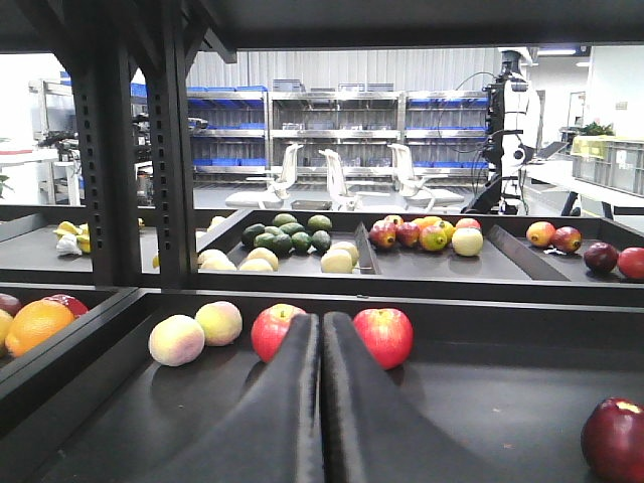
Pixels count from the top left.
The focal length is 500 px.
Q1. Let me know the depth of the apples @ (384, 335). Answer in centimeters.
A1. The apples @ (384, 335) sits about 73.5 cm away.

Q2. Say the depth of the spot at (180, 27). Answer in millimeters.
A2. Looks like 893 mm.

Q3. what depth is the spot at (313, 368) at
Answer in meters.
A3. Somewhere near 0.090 m.

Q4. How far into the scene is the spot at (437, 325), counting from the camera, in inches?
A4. Estimated at 33.8 in.

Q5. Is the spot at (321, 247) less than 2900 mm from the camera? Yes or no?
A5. yes

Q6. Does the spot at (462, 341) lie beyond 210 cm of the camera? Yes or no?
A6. no

